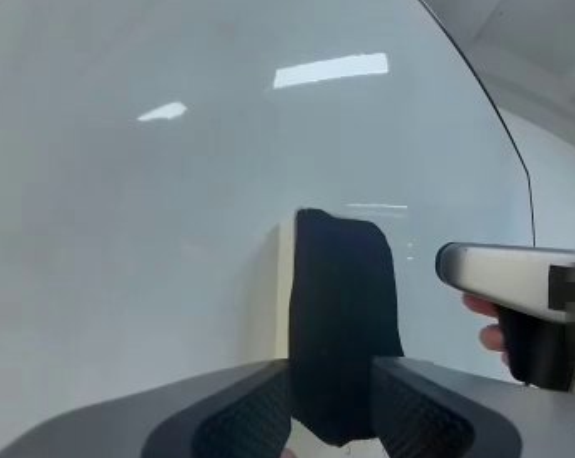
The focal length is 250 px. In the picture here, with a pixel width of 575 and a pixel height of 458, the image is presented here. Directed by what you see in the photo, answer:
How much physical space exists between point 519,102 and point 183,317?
258.9 cm

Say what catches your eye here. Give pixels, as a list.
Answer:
- black rectangular eraser [343,307]

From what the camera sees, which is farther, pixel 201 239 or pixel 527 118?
pixel 527 118

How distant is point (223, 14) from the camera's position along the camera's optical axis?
0.15 metres

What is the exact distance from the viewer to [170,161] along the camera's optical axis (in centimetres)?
12.8

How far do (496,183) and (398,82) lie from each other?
36.7cm

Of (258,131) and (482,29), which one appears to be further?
(482,29)

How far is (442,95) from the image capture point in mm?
311

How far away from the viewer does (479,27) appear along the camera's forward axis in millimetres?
1293

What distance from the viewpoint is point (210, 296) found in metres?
0.14

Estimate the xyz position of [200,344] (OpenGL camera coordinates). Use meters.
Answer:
(-0.050, -0.063, -0.131)

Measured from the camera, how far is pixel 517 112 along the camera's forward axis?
51.34 inches

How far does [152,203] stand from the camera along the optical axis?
122mm

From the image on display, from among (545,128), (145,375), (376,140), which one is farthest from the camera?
(545,128)

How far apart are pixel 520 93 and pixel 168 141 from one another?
2731 mm

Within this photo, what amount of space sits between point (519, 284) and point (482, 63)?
252.0 cm

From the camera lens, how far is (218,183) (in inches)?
5.56

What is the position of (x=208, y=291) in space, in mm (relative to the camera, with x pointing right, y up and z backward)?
(-44, -34, -135)
